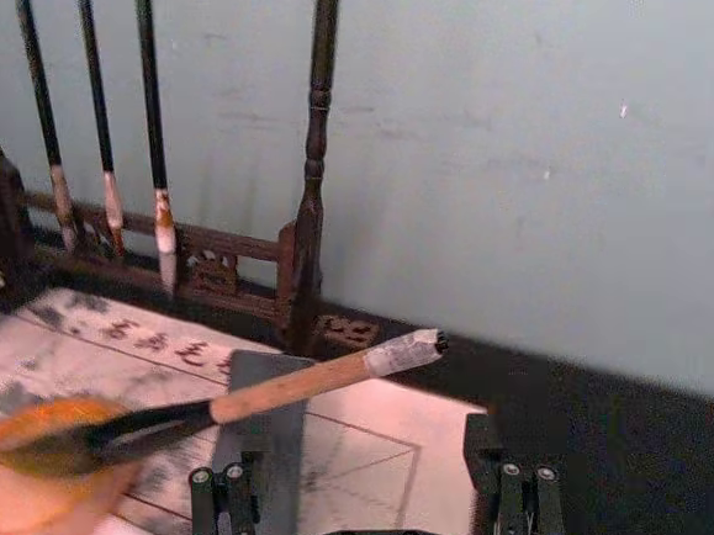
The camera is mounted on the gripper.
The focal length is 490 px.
So how far away from us is the spot at (143, 35) in this picture? Roughly is fine.
Answer:
27 cm
So how far away from us is the inkstone located at (19, 485) in this picture? Roughly is fine.
Answer:
25 cm
So how far away from us is the brush located at (287, 395) in this picture? Roughly is fine.
Answer:
22 cm
So how far away from us is the spot at (578, 467) in this picture? Roughly is fine.
Answer:
32 cm
So how far away from us is the spot at (16, 534) in this picture? Roughly is fine.
Answer:
23 cm
